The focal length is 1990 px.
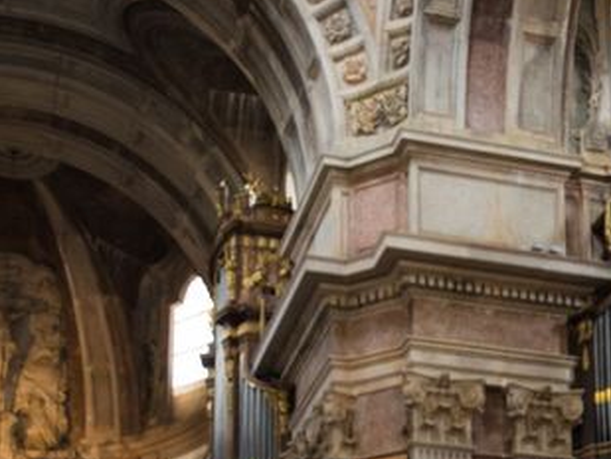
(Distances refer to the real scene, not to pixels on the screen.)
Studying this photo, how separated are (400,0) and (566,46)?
74.1 inches

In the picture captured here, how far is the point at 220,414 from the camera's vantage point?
2634 cm

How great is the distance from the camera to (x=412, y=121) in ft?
69.4

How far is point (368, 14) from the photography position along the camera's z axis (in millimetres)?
22015

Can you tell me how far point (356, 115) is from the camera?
2174 cm

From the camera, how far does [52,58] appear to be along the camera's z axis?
27.7 meters

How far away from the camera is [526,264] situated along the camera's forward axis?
20.3 m

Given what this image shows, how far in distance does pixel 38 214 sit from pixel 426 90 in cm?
1218

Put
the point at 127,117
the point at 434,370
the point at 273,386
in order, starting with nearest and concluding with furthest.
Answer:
1. the point at 434,370
2. the point at 273,386
3. the point at 127,117

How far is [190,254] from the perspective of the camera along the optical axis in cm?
2994

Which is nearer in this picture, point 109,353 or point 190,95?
point 190,95

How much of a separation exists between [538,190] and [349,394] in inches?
119

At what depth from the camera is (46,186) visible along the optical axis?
104 feet

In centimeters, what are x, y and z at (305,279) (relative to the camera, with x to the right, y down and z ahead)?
(0, 52, 2071)

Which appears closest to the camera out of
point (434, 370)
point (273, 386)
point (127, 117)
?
point (434, 370)

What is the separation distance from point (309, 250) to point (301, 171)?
1.62 metres

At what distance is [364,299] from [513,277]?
60.9 inches

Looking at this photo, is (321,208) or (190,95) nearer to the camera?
(321,208)

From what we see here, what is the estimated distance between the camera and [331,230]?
2144 cm

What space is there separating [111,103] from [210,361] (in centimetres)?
391

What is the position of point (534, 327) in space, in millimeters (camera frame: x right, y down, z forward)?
(2375, 1013, 20586)

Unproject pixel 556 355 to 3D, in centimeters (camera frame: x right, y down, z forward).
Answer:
(259, 129, 2049)

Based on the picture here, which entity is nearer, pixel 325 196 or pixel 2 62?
pixel 325 196
